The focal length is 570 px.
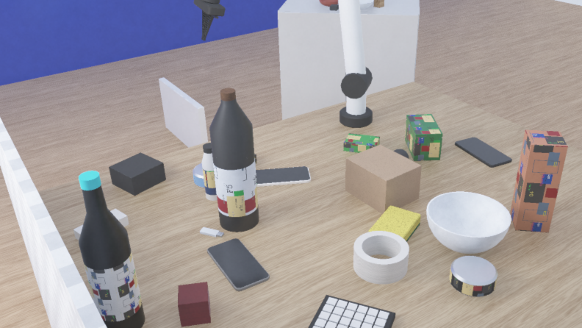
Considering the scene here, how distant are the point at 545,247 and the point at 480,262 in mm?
187

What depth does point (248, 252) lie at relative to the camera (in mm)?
1173

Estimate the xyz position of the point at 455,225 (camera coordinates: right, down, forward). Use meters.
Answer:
(0.354, 0.132, 1.229)

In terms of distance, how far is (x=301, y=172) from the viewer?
1455mm

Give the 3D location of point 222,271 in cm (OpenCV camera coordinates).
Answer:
(-13.5, 21.1, 112.8)

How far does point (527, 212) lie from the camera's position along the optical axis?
119.5 centimetres

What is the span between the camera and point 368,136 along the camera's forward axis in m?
1.58

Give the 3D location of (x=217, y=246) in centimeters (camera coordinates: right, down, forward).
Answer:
(-15.2, 17.0, 119.7)

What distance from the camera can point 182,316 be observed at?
3.271 feet

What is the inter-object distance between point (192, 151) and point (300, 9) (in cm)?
95.8

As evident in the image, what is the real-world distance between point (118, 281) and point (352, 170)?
607 mm

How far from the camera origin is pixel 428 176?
4.705ft

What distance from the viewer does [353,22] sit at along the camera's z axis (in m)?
1.56

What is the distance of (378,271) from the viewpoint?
42.25 inches

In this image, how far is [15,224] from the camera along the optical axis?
2418mm

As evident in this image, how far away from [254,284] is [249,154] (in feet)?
0.87

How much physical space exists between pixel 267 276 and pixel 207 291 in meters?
0.14
